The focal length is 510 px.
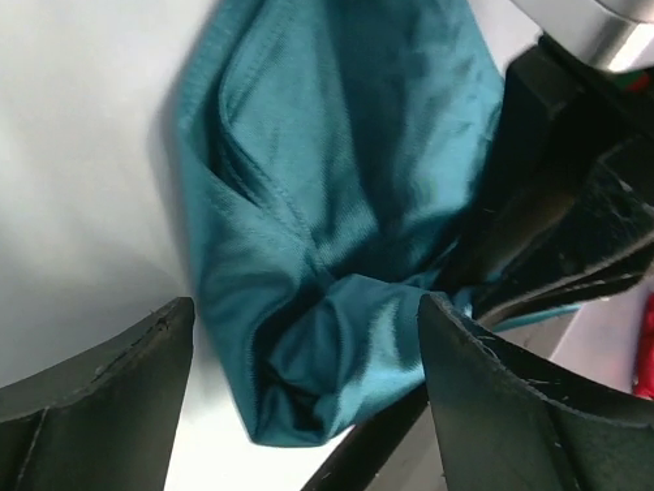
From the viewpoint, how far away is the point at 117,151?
12.7cm

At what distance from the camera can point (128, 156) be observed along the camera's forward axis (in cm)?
13.0

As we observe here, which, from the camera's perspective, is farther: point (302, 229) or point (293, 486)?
point (293, 486)

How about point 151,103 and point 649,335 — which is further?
point 649,335

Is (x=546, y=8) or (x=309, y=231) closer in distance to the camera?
(x=546, y=8)

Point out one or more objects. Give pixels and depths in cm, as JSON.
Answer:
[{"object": "napkin", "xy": [331, 192], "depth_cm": 18.9}]

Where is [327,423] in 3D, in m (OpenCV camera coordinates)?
(0.000, 0.055, 0.157)

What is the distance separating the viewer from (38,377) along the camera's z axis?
3.45 inches

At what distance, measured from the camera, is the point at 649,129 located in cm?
12.8

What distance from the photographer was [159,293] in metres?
0.145

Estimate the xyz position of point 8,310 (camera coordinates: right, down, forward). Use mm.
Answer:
(-74, 15, 115)

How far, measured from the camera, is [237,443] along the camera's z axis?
7.20 inches

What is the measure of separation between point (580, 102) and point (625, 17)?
5.8 cm

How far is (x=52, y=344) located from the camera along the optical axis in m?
0.125

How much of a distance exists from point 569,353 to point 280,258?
0.414m

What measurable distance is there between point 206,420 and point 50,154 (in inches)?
3.91

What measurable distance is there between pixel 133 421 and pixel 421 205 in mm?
162

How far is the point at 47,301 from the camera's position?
0.399ft
